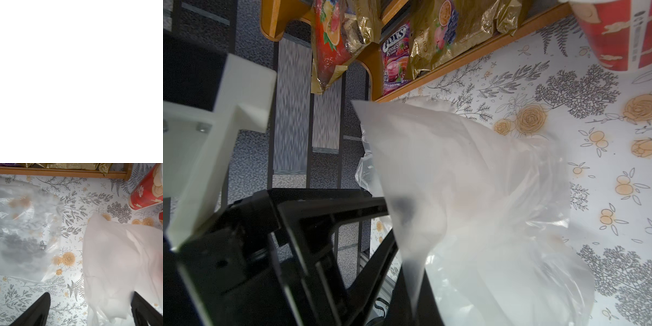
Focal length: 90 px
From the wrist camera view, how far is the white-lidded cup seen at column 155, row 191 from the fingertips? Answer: Roughly 20.4 cm.
